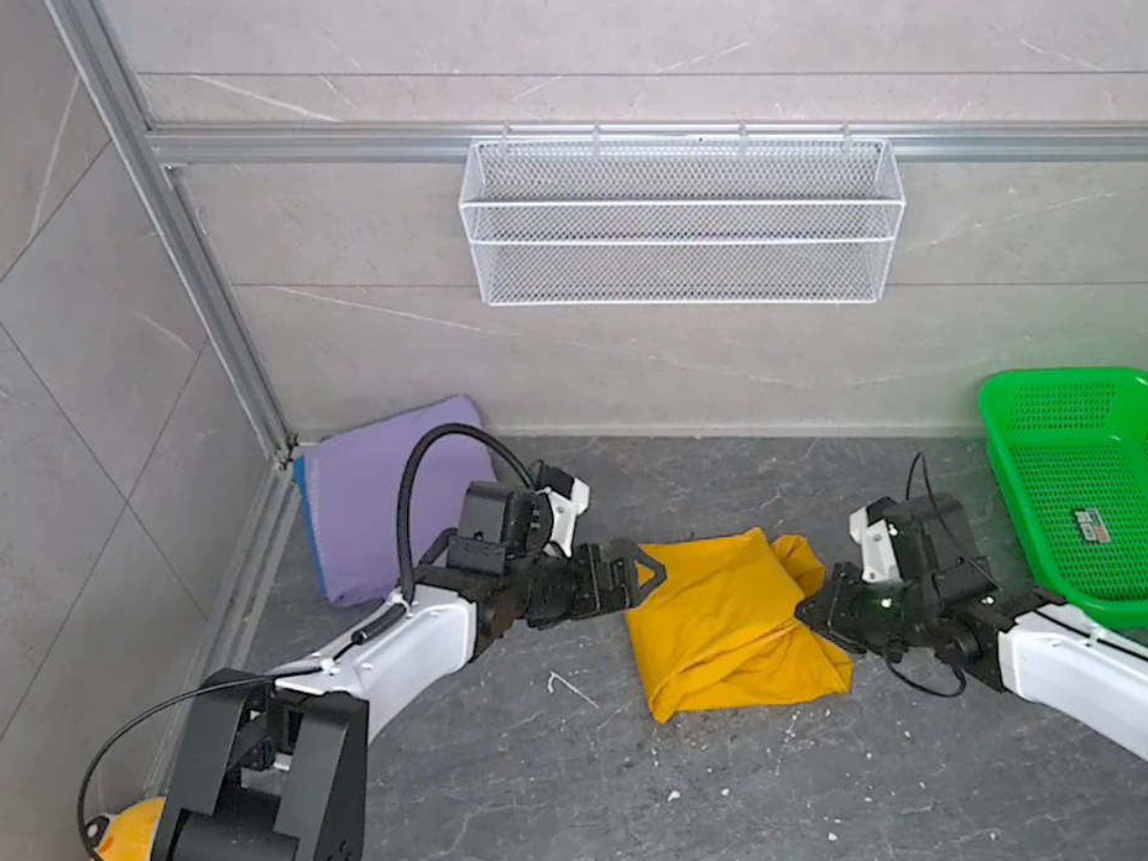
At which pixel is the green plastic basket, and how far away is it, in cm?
(1126, 520), 114.1 cm
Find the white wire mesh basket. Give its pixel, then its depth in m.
(537, 231), 0.900 m
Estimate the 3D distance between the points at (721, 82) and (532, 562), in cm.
51.4
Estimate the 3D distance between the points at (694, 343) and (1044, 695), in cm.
66.9
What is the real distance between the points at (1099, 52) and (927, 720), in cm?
69.3
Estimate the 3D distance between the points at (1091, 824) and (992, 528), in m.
0.38
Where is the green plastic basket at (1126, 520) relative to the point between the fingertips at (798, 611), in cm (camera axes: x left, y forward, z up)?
-44.8, 23.1, 9.1
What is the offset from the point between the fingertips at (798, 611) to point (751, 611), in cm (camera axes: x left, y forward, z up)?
3.8, 9.9, -1.1
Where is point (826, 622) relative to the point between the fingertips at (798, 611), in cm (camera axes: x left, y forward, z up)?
-0.9, -11.1, 0.2
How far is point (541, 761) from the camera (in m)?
0.93
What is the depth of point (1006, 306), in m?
1.11
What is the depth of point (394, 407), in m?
1.22
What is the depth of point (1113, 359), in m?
1.18
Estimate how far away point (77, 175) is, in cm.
86.2
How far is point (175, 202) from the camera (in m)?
0.97
